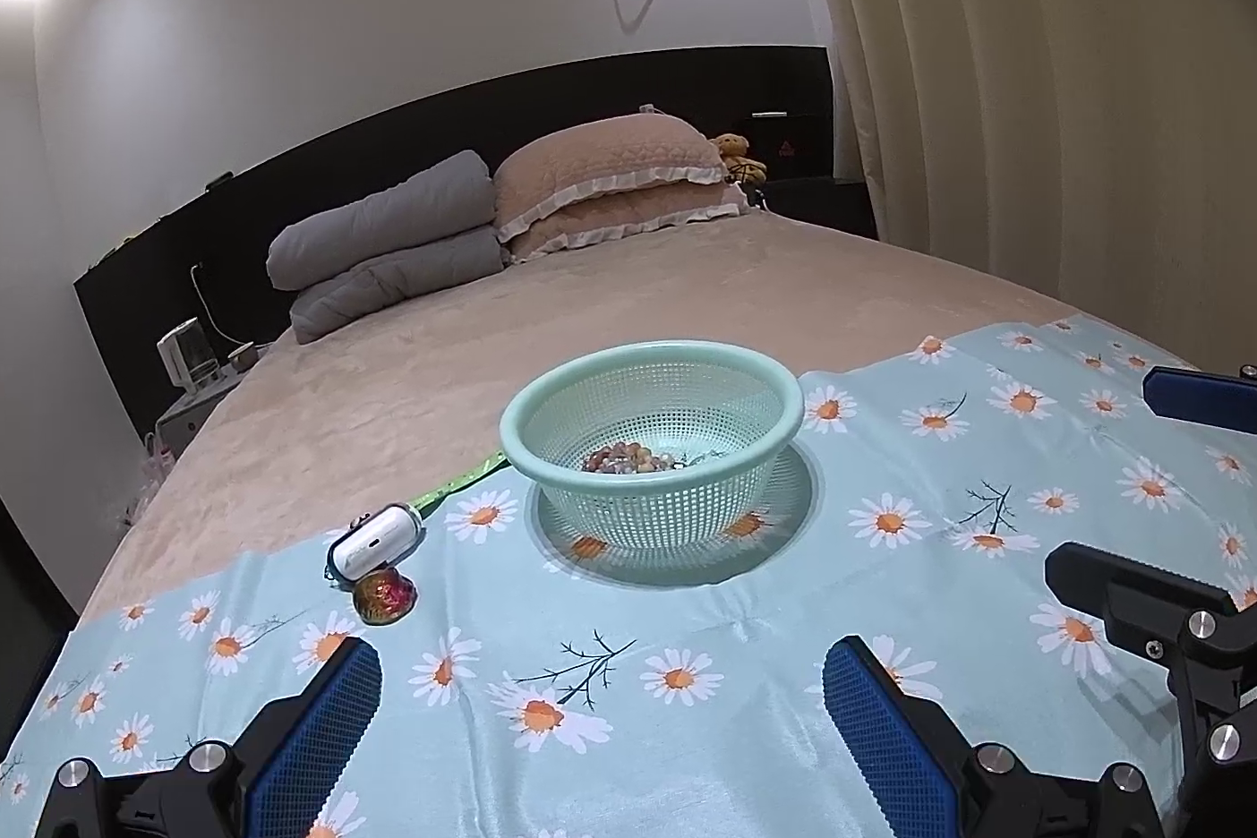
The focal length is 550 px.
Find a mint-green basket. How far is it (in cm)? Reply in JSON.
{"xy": [717, 406], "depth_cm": 45.6}
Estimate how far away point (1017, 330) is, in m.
0.495
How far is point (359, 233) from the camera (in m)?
1.206
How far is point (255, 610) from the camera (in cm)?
38.8
